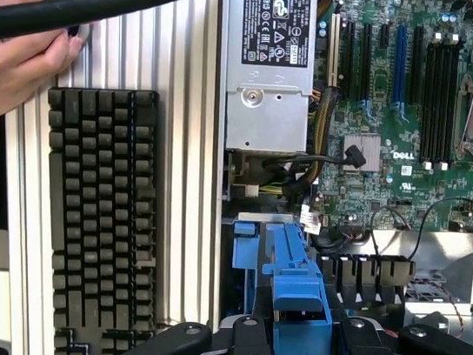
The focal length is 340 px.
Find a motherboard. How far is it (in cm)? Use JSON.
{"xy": [442, 106], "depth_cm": 41.5}
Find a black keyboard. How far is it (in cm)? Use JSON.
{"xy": [102, 137], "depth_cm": 39.2}
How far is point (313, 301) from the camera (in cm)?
11.9
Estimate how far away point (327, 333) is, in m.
0.118
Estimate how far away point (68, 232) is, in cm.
40.2
